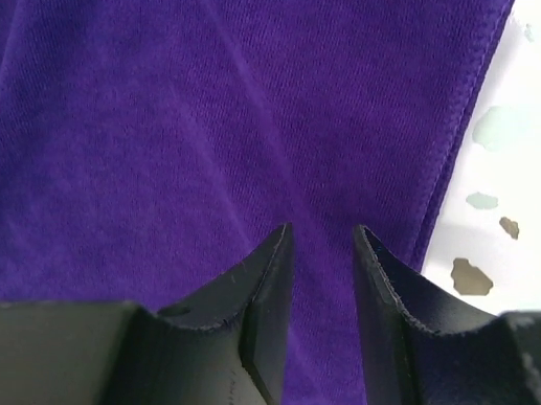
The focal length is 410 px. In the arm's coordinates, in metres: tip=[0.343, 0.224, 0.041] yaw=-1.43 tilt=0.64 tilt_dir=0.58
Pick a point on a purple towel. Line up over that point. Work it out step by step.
Purple towel: pixel (197, 89)
Spot straight below the gripper: (339, 213)
Gap right in the image ≈ -0.061 m
Gap up in the image ≈ 0.049 m
Image right, in the arm's axes = (cos(yaw), sin(yaw)) = (cos(-1.43), sin(-1.43)) = (0.140, -0.990)
Image up, in the arm's axes = (-sin(yaw), cos(yaw)) = (0.990, 0.140)
Move = gap right × image right + gap up × image up = -0.061 × (0.140, -0.990) + 0.049 × (0.990, 0.140) = (0.040, 0.067) m
Goal = tip + move = (0.343, 0.224) + (0.040, 0.067) = (0.383, 0.291) m
Length of the move = √(0.040² + 0.067²) = 0.078 m
Already lined up (within 0.02 m)? 0.078 ≥ 0.02, so no
